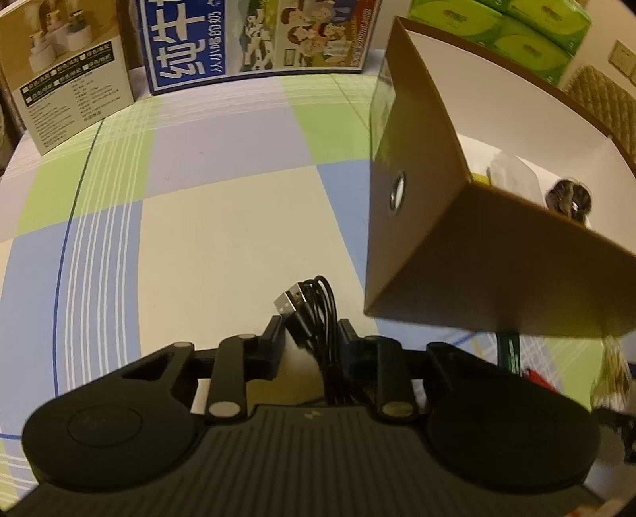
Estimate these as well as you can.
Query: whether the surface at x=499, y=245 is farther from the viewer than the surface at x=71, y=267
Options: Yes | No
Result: No
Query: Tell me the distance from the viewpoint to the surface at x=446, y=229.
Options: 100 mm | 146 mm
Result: 100 mm
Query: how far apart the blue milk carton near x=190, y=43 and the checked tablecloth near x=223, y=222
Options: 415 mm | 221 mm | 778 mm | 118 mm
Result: 221 mm
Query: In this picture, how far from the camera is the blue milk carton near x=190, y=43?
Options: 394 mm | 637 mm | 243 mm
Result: 243 mm
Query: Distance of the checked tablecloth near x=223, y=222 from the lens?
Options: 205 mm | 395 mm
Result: 205 mm
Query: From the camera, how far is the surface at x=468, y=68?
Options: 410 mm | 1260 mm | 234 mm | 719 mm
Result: 234 mm
